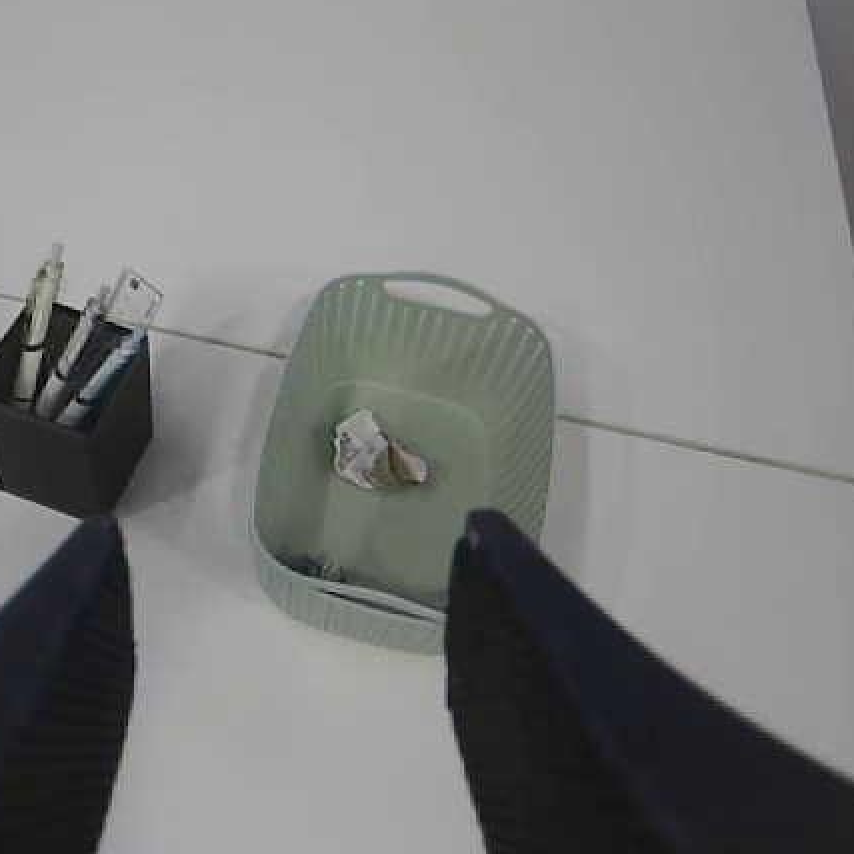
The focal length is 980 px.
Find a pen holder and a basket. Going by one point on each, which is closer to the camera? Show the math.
Pen holder: pixel (63, 419), depth ≈ 54.8 cm
Basket: pixel (313, 497), depth ≈ 60.8 cm
Comparison: 54.8 < 60.8
Closer: pen holder
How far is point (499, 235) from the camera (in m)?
0.759
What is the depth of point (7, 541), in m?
0.582
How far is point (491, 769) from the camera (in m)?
0.103
